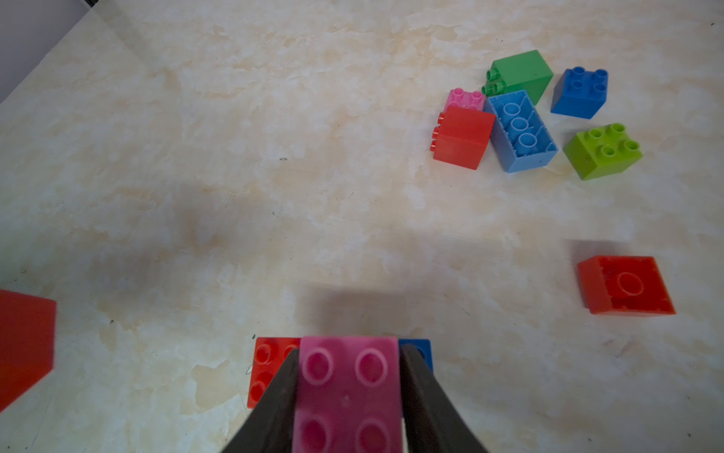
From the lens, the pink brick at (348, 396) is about 83 mm away.
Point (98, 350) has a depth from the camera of 219 mm.
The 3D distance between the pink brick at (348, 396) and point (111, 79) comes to 539 mm.
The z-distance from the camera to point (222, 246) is 240 mm.
